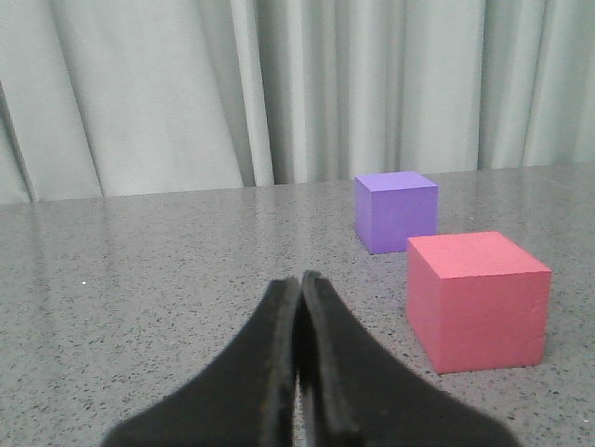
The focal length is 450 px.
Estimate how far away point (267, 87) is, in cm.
64.4
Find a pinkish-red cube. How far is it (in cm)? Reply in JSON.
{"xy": [478, 293], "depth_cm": 24.1}
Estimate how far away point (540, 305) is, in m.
0.24
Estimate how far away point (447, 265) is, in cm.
25.1
